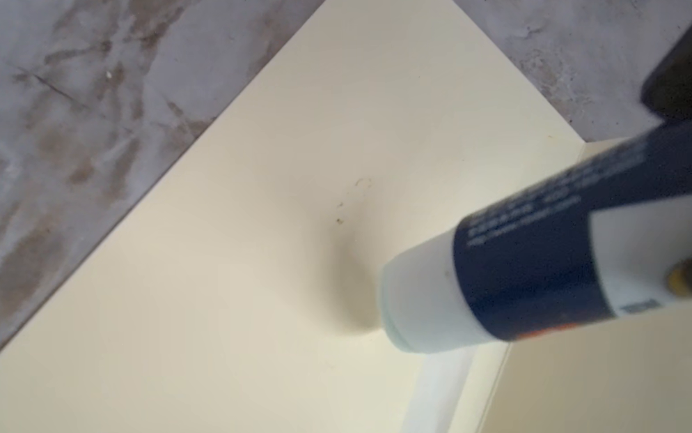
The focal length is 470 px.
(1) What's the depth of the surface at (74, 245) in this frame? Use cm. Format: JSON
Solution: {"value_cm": 9.7}
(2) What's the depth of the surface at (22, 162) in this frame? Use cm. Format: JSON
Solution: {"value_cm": 9.7}
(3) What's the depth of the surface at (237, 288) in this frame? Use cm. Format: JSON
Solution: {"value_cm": 11.6}
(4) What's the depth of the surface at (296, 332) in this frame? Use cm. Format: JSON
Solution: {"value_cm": 12.0}
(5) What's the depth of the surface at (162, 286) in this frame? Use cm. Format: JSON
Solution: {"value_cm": 10.5}
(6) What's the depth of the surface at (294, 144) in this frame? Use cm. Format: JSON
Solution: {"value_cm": 14.4}
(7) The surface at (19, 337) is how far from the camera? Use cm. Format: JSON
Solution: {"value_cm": 8.2}
